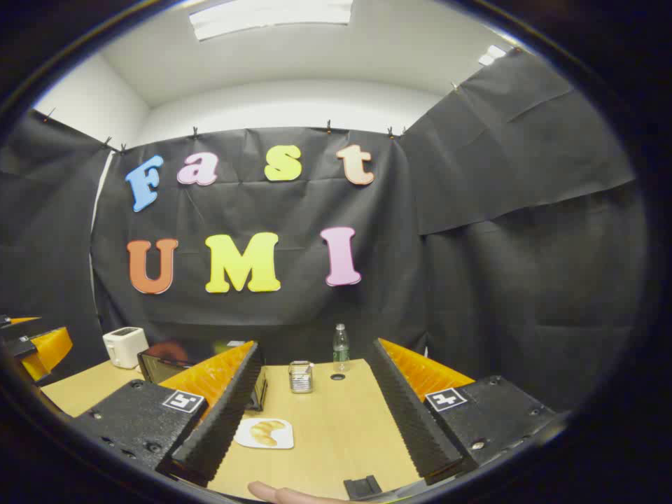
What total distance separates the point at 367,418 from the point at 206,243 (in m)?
1.01

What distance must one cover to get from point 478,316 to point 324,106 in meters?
2.06

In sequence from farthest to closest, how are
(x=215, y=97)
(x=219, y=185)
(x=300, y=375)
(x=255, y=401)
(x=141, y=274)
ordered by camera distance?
(x=215, y=97) > (x=219, y=185) > (x=141, y=274) > (x=300, y=375) > (x=255, y=401)

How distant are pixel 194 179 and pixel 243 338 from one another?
951 mm

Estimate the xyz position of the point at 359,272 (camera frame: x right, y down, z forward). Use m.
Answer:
(0.111, 0.109, 1.041)

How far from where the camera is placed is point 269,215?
41.16 inches

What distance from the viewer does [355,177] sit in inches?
47.22

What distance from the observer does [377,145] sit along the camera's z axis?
1.34m

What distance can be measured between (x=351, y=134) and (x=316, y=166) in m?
0.43

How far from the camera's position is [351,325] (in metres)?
0.97

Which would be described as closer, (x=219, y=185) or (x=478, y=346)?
(x=478, y=346)

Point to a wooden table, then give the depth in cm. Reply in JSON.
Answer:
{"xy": [346, 420], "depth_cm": 40.9}

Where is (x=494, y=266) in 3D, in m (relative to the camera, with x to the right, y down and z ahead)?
(0.559, 0.052, 0.643)

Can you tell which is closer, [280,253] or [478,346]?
[478,346]

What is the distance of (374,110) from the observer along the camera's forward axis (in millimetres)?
1728

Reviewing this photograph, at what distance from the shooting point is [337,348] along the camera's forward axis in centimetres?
73.7

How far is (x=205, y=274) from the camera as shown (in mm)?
886

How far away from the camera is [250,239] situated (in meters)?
0.99
